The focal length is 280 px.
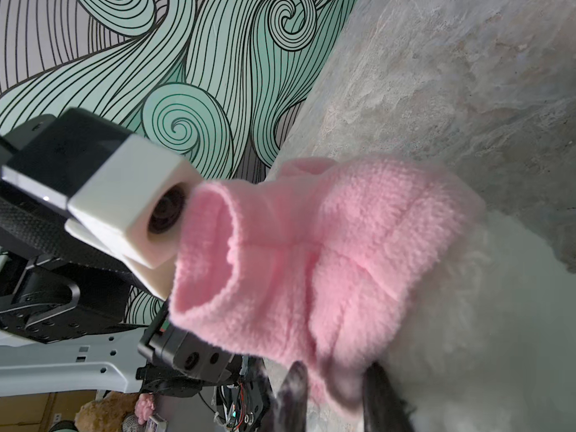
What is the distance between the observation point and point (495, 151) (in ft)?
0.781

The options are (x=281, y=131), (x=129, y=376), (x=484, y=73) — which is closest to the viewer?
(x=484, y=73)

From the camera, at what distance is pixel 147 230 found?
0.099m

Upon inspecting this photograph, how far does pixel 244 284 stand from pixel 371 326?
38 millimetres

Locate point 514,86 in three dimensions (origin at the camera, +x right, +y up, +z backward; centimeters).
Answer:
(21.7, 11.7, -24.0)

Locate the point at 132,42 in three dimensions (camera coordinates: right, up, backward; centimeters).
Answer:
(-25.6, 27.7, -52.9)

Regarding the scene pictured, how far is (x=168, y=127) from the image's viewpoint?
60.7 cm

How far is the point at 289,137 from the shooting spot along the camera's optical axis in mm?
611

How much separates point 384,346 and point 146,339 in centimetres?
12.4

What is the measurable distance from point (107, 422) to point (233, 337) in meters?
0.858

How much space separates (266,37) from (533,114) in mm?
507

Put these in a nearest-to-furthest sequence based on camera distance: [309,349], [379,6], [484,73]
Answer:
[309,349]
[484,73]
[379,6]

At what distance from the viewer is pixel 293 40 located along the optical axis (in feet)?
1.953

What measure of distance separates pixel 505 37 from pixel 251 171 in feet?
1.751

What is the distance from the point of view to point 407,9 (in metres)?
0.408

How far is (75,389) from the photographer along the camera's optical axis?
38.9 cm

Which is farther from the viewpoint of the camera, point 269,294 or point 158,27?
point 158,27

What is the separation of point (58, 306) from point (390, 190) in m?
0.275

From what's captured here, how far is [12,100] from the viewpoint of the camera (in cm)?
52.2

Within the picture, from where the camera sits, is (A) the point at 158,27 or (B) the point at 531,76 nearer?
(B) the point at 531,76

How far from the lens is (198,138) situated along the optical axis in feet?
2.074

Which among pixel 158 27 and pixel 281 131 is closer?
pixel 158 27

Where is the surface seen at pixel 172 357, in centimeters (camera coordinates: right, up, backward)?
(-5.2, -6.1, -14.2)
